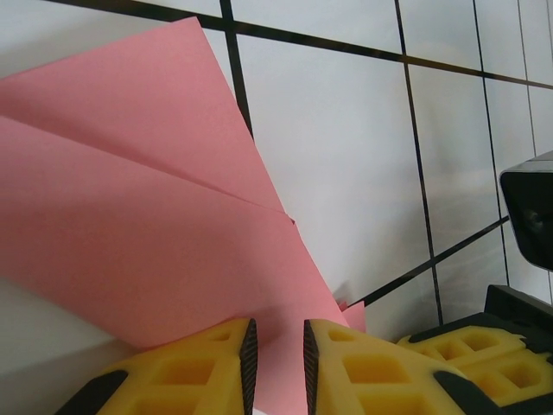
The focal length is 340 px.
Operator: Range to pixel 354,337? Tell me briefly.
Robot: Estimated at 7.7 cm.
Operator: Range to pixel 520,270? Tell me briefly.
Robot: Estimated at 25.4 cm.
Operator: Range to pixel 73,16? Tell me briefly.
Robot: Estimated at 7.5 cm.
Operator: Range to pixel 260,128? Tell me briefly.
Robot: Estimated at 10.6 cm.
Operator: Range to pixel 243,348? Tell me briefly.
Robot: Estimated at 7.4 cm.
Operator: Range to pixel 281,114? Tell me briefly.
Robot: Estimated at 11.2 cm.
